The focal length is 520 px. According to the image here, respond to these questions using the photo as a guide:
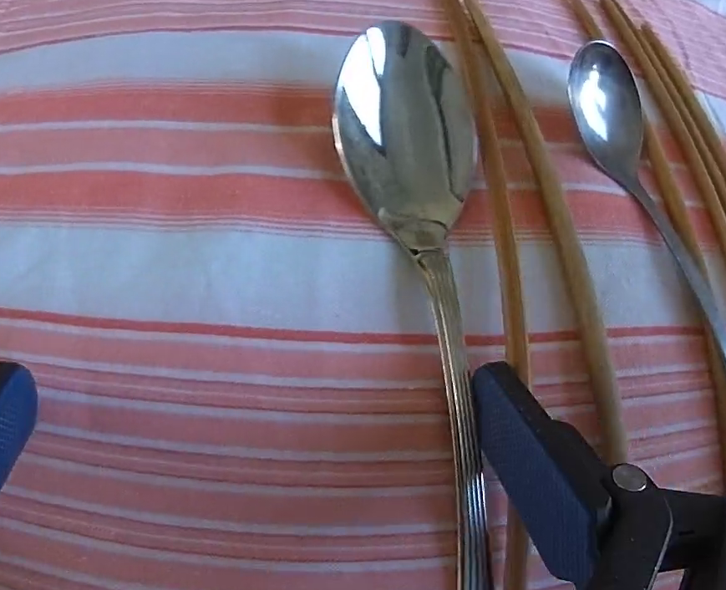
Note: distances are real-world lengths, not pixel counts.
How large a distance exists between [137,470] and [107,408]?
0.016 m

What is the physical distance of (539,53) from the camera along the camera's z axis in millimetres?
176

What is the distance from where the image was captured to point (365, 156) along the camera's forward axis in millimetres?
128

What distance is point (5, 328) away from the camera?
0.350 ft

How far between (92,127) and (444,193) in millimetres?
106

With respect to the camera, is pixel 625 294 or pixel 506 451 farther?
pixel 625 294

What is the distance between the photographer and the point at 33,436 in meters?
0.098

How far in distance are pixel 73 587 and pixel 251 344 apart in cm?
7.1

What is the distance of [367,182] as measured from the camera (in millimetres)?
130

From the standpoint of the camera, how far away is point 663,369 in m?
0.130

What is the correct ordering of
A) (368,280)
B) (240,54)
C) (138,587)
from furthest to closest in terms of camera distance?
(240,54) > (368,280) > (138,587)

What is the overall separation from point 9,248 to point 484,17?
0.609ft

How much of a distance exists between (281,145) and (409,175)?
0.129 feet

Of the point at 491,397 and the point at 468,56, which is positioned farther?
the point at 468,56

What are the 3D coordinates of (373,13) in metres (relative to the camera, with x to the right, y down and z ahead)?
(0.008, -0.103, 0.172)

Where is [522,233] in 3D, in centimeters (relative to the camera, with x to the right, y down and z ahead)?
(4.6, -1.6, 14.1)

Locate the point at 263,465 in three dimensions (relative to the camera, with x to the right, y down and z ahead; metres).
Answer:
(-0.020, 0.038, 0.107)

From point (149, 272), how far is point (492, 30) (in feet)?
0.498

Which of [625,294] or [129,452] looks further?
[625,294]

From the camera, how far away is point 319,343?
0.394ft

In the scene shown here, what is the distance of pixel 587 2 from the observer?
201mm

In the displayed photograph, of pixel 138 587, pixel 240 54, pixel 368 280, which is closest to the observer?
pixel 138 587

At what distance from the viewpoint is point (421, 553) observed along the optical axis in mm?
104
